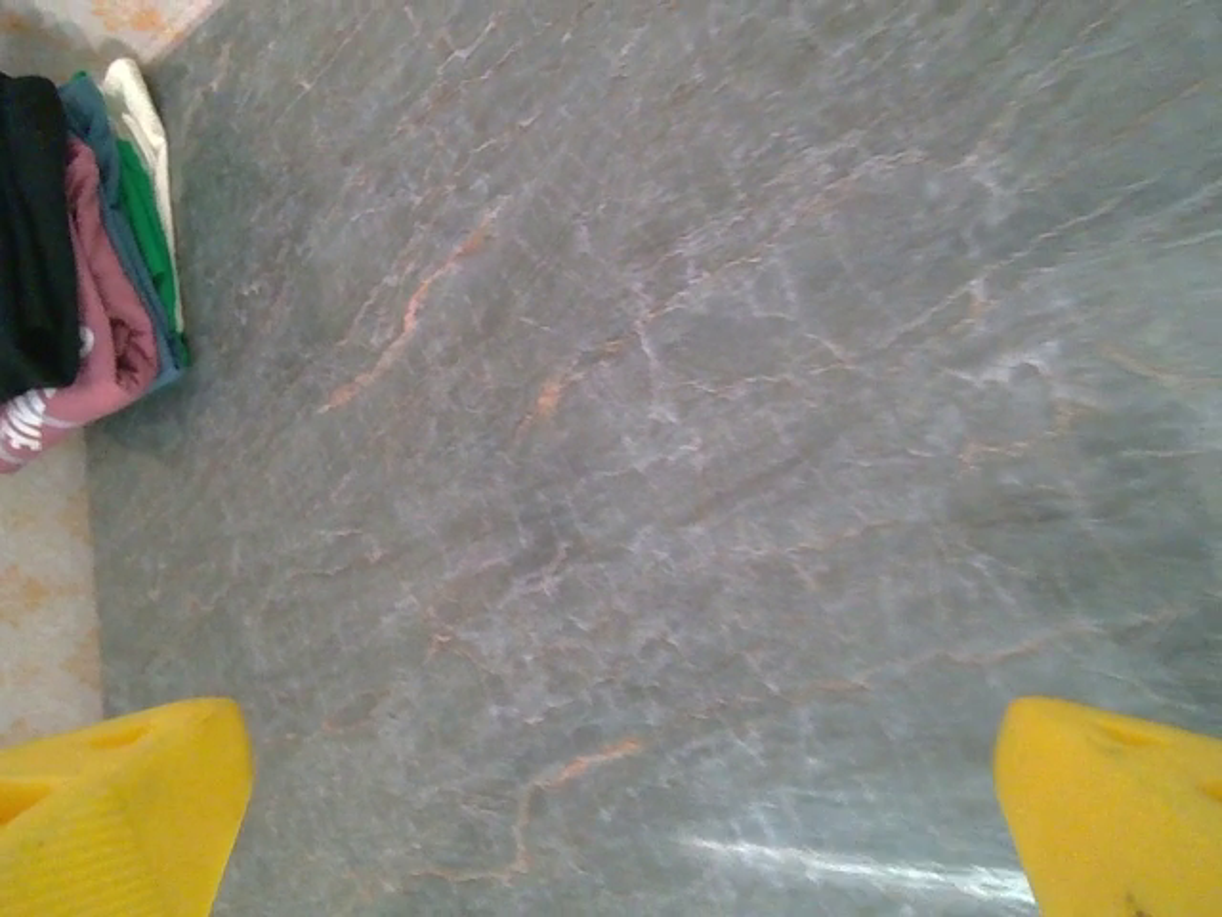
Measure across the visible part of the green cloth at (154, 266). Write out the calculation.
Physical size ≈ 17.4 cm
Opposite edges: (122, 139), (180, 363)
Size in the image = √((180 - 122)² + (363 - 139)²) = 231 px
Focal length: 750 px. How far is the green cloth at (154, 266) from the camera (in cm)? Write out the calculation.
Depth = focal length · physical size / size in the image = 750 · 17.4 / 231 = 56.5 cm
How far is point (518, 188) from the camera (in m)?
0.38
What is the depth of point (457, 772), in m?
0.41
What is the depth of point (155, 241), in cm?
55.2
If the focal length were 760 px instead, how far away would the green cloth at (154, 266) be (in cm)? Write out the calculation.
Depth = focal length · physical size / size in the image = 760 · 17.4 / 231 = 57.2 cm
